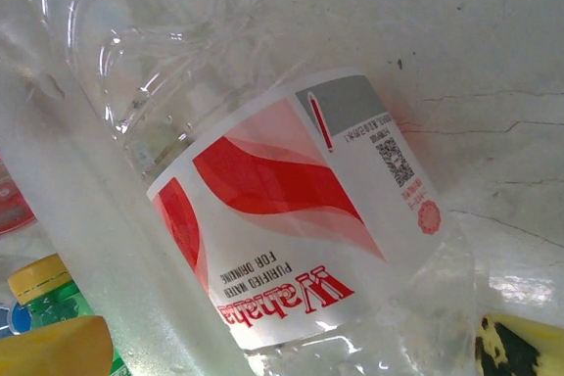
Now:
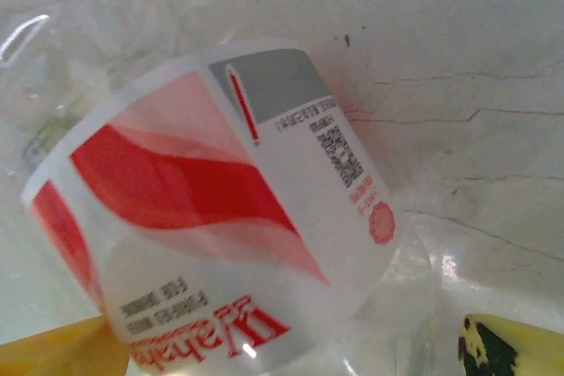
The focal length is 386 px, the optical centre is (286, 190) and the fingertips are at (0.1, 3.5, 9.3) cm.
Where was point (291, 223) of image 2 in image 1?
[356, 211]
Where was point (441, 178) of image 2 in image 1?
[483, 182]
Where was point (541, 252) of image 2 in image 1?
out of view
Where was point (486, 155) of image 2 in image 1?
[524, 161]
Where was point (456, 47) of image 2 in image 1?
[496, 69]
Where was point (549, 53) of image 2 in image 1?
out of view
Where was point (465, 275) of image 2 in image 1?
[505, 269]
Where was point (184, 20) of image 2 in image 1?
[275, 58]
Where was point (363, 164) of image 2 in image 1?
[414, 169]
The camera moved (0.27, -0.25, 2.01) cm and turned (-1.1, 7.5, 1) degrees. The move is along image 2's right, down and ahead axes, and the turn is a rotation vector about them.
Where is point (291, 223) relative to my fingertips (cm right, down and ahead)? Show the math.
In image 1: (356, 211)
Lens distortion: small
With the camera's turn undone = (356, 211) rotated by (1.1, -7.5, -1) degrees = (305, 203)
Parallax in y = 203 - 223 = -20 px
Pixels from centre = 203 - 190 = 13 px
Depth = (focal length * move down - pixels from centre * move ahead) / parallax = (386 * (-0.25) - 13 * 2.01) / (-20) = (-96.5 - 26.13) / (-20) = -122.63 / (-20) = 6.1 cm
Right of the camera = (x - centre x) * depth / focal length = (291 - 286) * 6.1 / 386 = 0.1 cm
Down from the camera = (y - centre y) * depth / focal length = (223 - 190) * 6.1 / 386 = 0.5 cm
Offset = (right, down, depth) - fingertips = (0.1, 0.5, 6.1) - (0.1, 3.5, 9.3) = (0.0, -3.0, -3.2) cm
Would the fingertips close on that exact spot? no
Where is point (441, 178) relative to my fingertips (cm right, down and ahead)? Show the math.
In image 1: (483, 182)
Lens distortion: small
With the camera's turn undone = (483, 182) rotated by (1.1, -7.5, -1) degrees = (423, 172)
Parallax in x = 423 - 441 = -18 px
Pixels from centre = 423 - 286 = 137 px
Depth = (focal length * move right - pixels from centre * move ahead) / parallax = (386 * 0.27 - 137 * 2.01) / (-18) = (104.22 - 275.37) / (-18) = -171.15 / (-18) = 9.5 cm
Right of the camera = (x - centre x) * depth / focal length = (441 - 286) * 9.5 / 386 = 3.8 cm
Down from the camera = (y - centre y) * depth / focal length = (178 - 190) * 9.5 / 386 = -0.3 cm
Offset = (right, down, depth) - fingertips = (3.8, -0.3, 9.5) - (0.1, 3.5, 9.3) = (3.7, -3.8, 0.2) cm
Would the fingertips close on that exact spot? no
